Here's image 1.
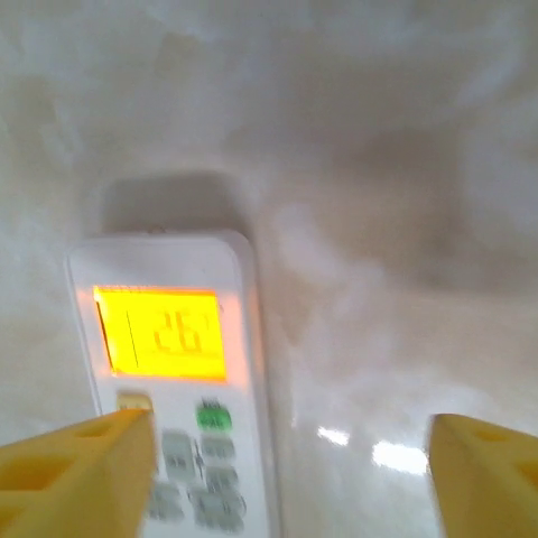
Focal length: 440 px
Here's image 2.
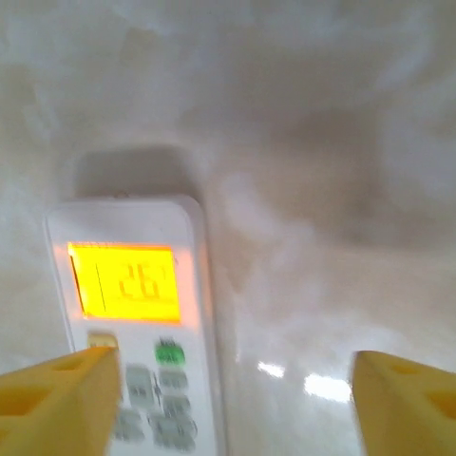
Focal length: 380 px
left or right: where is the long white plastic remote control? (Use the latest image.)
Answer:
left
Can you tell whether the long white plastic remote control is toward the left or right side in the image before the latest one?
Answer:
left
